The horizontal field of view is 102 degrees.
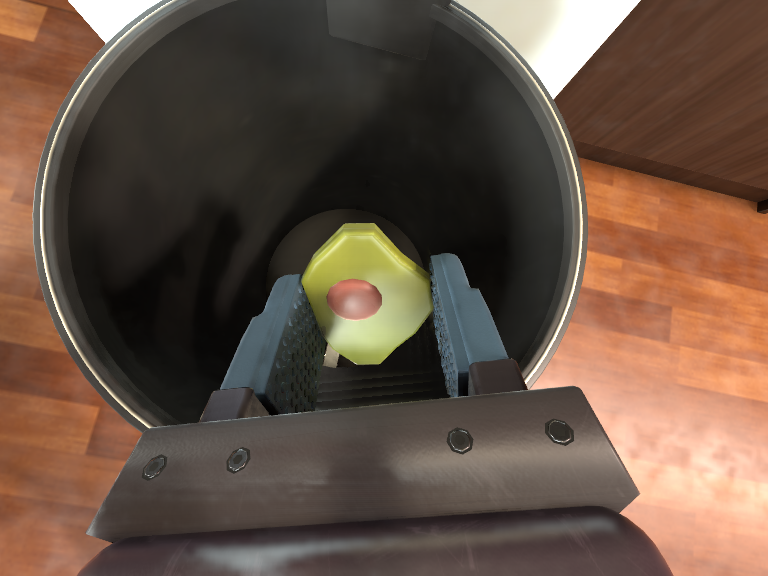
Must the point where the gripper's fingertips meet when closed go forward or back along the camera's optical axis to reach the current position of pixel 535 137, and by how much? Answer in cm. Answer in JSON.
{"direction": "forward", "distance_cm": 4.0}

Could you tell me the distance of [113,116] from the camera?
153 mm

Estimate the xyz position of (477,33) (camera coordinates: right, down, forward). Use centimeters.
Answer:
(4.8, -13.1, 16.0)

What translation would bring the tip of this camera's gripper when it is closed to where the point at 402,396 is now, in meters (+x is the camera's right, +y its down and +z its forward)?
(0.018, 0.073, 0.092)

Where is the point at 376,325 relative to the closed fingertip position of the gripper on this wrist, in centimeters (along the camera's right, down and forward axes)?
(0.1, 1.1, 0.0)

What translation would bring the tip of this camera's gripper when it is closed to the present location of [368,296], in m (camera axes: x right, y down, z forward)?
(-0.001, -0.002, -0.014)

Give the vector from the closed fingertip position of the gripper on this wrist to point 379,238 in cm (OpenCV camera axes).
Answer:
(0.3, -2.2, -2.6)

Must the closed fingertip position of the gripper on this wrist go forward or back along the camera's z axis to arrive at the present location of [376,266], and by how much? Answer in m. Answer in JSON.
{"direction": "back", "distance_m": 0.020}

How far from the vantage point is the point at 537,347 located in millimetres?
144

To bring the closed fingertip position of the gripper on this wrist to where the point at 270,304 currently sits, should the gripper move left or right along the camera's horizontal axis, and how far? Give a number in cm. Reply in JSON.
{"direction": "left", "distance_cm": 3.5}

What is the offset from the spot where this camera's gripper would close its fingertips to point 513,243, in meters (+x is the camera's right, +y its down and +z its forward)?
(0.092, -0.035, 0.080)

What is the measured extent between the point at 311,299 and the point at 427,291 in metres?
0.04

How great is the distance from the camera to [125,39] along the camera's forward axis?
0.14 meters

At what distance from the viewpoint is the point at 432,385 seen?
0.699 ft

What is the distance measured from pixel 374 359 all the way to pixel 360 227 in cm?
6.8

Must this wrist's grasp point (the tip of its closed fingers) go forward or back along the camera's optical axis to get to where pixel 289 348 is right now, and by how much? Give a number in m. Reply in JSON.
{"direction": "back", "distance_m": 0.031}

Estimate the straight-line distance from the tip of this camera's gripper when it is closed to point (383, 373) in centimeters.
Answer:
22.4

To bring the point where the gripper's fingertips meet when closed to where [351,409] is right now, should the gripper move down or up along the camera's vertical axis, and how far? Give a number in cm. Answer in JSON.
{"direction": "down", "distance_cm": 2.1}

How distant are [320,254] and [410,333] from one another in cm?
5.3

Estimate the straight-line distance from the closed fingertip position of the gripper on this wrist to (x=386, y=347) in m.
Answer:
0.02
